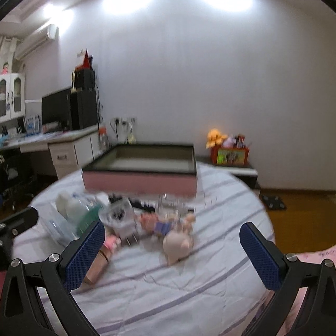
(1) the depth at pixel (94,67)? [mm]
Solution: 1303 mm from the camera.
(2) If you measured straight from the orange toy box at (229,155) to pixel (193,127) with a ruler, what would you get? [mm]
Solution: They're about 421 mm apart.
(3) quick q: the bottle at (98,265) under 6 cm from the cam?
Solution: No
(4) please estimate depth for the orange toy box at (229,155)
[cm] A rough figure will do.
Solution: Maybe 129 cm.
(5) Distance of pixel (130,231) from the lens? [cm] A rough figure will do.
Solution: 22 cm from the camera.
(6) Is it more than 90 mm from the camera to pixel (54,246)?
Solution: Yes
